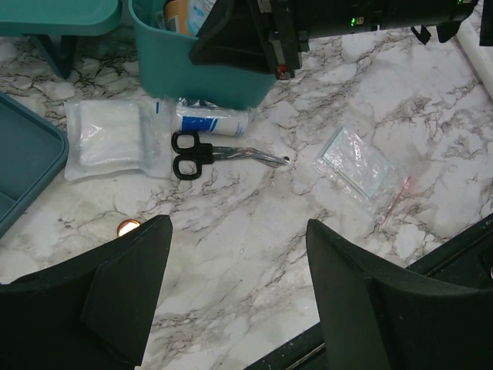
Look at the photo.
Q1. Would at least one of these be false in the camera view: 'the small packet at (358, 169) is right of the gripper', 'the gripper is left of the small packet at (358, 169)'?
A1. no

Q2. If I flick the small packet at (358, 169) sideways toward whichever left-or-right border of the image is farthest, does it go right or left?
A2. left

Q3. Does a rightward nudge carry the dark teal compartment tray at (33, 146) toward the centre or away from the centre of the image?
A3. toward the centre

